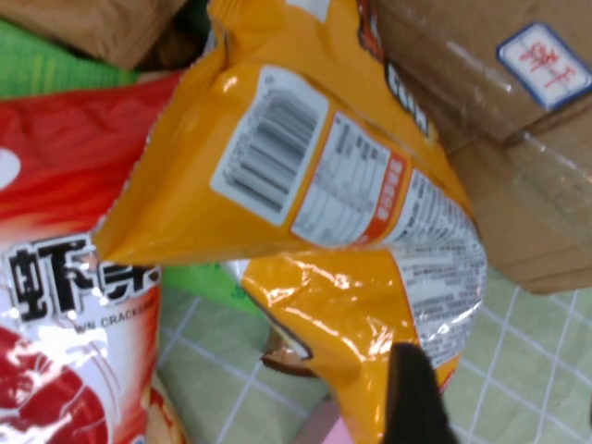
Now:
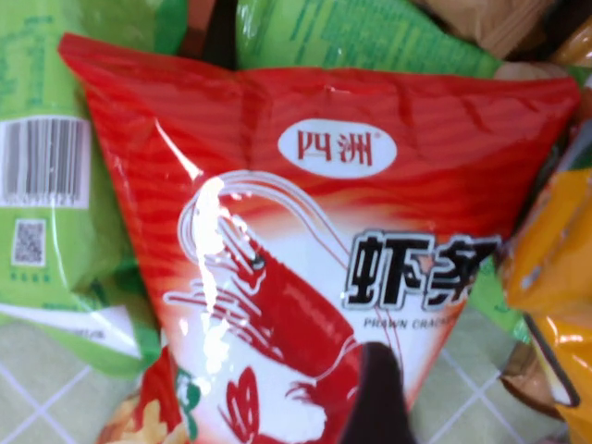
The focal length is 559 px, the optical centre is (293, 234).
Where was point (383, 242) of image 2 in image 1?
[35, 253]
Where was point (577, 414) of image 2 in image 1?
[316, 363]
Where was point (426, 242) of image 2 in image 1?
[83, 241]
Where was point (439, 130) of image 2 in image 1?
[66, 138]
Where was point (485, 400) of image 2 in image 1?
[257, 384]
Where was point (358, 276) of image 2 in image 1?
[22, 292]
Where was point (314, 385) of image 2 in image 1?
[17, 414]
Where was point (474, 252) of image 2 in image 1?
hidden
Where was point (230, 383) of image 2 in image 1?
out of view
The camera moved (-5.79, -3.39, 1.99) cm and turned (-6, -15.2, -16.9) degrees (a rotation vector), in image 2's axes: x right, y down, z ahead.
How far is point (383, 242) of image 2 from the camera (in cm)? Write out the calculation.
Same point in image 1: (35, 253)
Lens distortion: small
Without the rotation = (35, 253) rotated by (6, 15.2, 16.9) degrees = (209, 146)
Parallax in x = 209 − 383 = -174 px
Pixels from centre = 209 − 293 = -84 px
Depth = (focal length × move right − pixels from centre × move ahead) / parallax = (559 × (-5.79) − (-84) × 1.99) / (-174) = (-3236.61 − (-167.16)) / (-174) = -3069.45 / (-174) = 17.6 cm
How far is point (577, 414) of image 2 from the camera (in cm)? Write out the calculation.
Same point in image 1: (316, 363)
Lens distortion: small
Without the rotation = (316, 363) rotated by (6, 15.2, 16.9) degrees = (434, 330)
Parallax in x = 434 − 577 = -143 px
Pixels from centre = 434 − 293 = 141 px
Depth = (focal length × move right − pixels from centre × move ahead) / parallax = (559 × (-5.79) − 141 × 1.99) / (-143) = (-3236.61 − 280.59) / (-143) = -3517.2 / (-143) = 24.6 cm
